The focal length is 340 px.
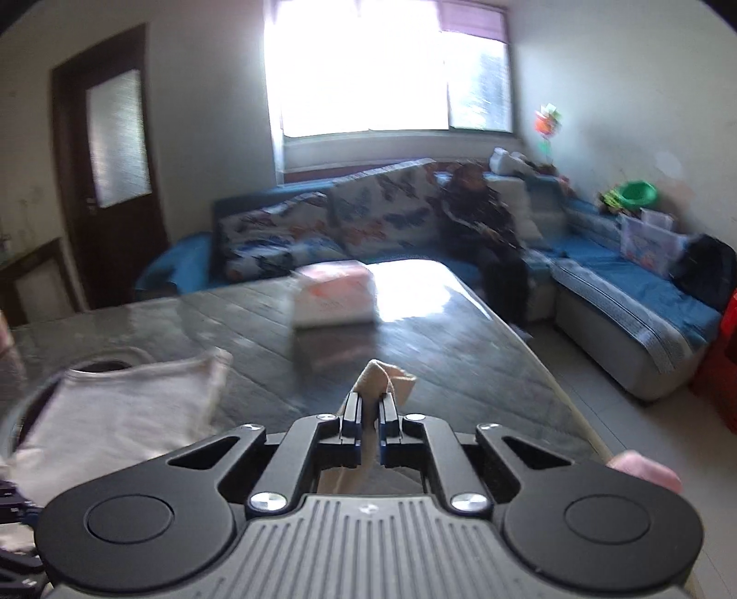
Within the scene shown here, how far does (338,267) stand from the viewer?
47.4cm

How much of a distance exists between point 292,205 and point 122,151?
1.495 metres

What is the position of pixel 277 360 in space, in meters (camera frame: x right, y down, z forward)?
(-0.109, 0.048, 0.399)

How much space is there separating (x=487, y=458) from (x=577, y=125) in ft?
8.651

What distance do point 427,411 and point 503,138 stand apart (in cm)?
296.8

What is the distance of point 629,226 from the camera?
1.382m

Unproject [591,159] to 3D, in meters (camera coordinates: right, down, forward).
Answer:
(1.506, -1.084, 1.778)

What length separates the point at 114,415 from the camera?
306 mm

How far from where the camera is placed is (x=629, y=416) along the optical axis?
3.359 feet

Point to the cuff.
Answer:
[384,376]

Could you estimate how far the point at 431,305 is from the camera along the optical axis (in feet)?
1.613

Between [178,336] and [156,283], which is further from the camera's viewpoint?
[156,283]

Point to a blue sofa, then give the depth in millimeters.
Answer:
[622,295], 1124 millimeters

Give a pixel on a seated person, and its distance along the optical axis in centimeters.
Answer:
(483, 221), 166.7 centimeters

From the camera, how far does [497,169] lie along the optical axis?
199.0 cm

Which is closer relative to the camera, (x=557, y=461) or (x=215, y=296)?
(x=557, y=461)

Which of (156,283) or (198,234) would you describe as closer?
(156,283)

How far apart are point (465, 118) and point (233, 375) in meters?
2.932

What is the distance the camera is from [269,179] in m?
1.849

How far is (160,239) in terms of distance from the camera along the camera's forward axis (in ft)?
6.209
